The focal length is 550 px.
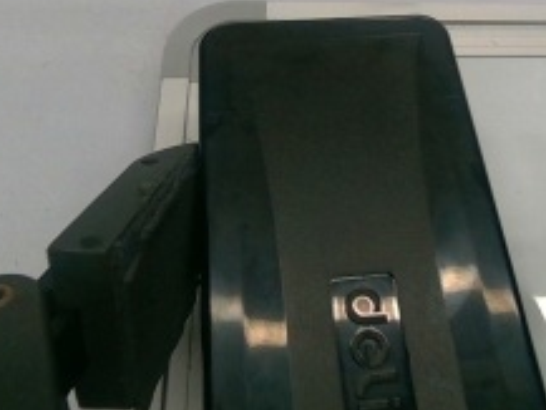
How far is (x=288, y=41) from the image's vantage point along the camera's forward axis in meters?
0.090

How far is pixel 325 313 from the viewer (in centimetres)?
7.3

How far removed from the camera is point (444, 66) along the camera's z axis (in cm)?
8.6

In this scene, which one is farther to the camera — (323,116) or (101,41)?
(101,41)

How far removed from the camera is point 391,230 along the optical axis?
3.01 inches

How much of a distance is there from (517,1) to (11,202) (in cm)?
14.8

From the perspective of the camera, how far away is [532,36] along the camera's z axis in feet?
0.442

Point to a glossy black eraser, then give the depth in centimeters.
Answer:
[343, 247], 7.6 centimeters

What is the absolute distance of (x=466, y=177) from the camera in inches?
3.10

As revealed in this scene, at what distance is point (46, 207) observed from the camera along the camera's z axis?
0.439ft

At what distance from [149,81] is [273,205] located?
81mm

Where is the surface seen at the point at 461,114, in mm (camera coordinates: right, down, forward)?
(30, -14, 83)

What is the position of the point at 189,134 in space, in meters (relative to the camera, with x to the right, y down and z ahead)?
(-0.018, -0.016, 0.125)

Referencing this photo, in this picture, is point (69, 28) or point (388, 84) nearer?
point (388, 84)

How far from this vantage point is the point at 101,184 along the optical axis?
135 mm

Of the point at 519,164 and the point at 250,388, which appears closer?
the point at 250,388

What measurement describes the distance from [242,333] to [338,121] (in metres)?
0.035

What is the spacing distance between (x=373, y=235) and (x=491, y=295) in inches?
0.71
